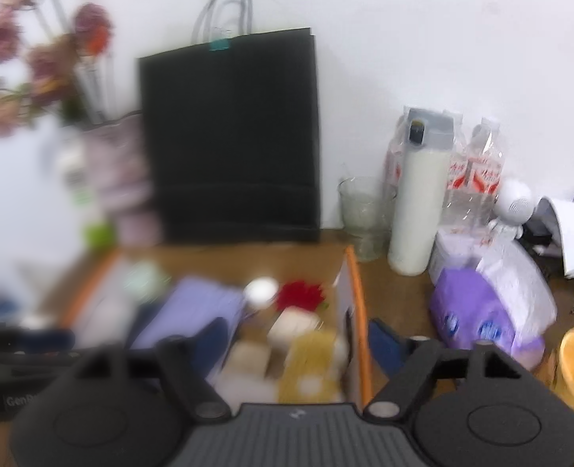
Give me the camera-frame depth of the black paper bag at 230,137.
362 mm
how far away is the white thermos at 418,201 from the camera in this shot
343 mm
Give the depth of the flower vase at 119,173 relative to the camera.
405 mm
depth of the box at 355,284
292 mm
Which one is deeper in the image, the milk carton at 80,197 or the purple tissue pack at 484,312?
the milk carton
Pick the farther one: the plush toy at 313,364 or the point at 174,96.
the point at 174,96
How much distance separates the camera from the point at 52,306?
378 mm
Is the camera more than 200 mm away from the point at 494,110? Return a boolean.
true
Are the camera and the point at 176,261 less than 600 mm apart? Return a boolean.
true
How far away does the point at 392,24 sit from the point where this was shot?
327 mm
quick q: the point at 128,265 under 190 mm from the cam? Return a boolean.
false
